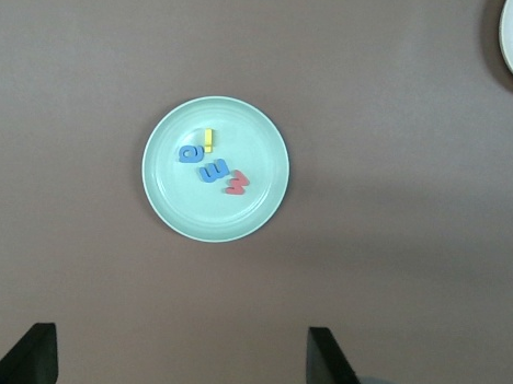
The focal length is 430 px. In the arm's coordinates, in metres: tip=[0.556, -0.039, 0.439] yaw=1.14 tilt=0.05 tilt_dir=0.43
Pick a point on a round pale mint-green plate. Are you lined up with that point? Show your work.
Round pale mint-green plate: pixel (197, 207)
Spot straight below the gripper: (191, 194)
Offset right in the picture ≈ 0.008 m
Offset up in the picture ≈ -0.018 m
Picture right, in the arm's axes = (cos(yaw), sin(yaw)) = (cos(1.14), sin(1.14)) = (0.418, 0.909)
Picture up, in the arm's axes = (-sin(yaw), cos(yaw)) = (-0.909, 0.418)
Move = offset right · picture right + offset up · picture up = 0.008 · (0.418, 0.909) + (-0.018) · (-0.909, 0.418) = (0.020, 0.000) m
Target = tip + move = (0.556, -0.039) + (0.020, 0.000) = (0.576, -0.039) m
Length of the move = √(0.020² + 0.000²) = 0.02000 m
Lined up (within 0.02 m)? 0.02000 ≥ 0.02, so no
